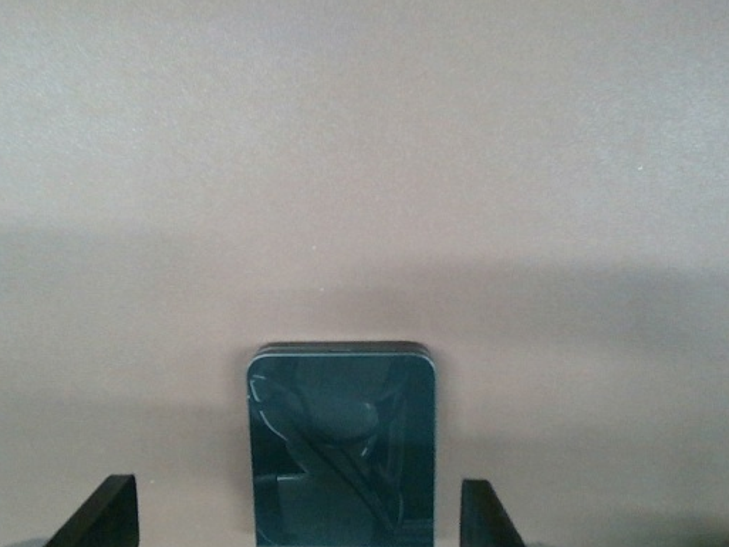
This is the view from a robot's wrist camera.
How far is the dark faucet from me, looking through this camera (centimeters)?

not in view

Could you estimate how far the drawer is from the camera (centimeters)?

not in view

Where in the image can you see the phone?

343,448

